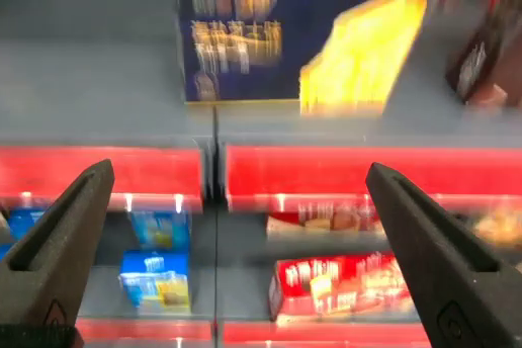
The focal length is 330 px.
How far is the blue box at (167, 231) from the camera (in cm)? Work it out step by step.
Actual size: about 10.1 cm
Endpoints: (135, 231), (189, 231)
Size in the image = 189 - 135 = 54 px
Distance from the camera = focal length * actual size / size in the image = 330 * 10.1 / 54 = 61.7 cm
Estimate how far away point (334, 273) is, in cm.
51.3
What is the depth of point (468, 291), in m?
0.074
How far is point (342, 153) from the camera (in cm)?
25.0
